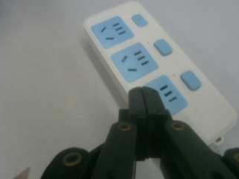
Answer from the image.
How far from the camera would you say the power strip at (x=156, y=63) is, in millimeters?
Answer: 150 mm
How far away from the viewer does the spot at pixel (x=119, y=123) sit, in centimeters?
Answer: 7.6 cm
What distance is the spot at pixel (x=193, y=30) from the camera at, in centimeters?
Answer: 20.4 cm
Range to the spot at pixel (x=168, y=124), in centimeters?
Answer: 7.3 cm
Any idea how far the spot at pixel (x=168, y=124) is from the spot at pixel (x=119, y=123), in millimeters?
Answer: 22 mm
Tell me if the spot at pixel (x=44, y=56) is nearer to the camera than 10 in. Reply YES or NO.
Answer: YES
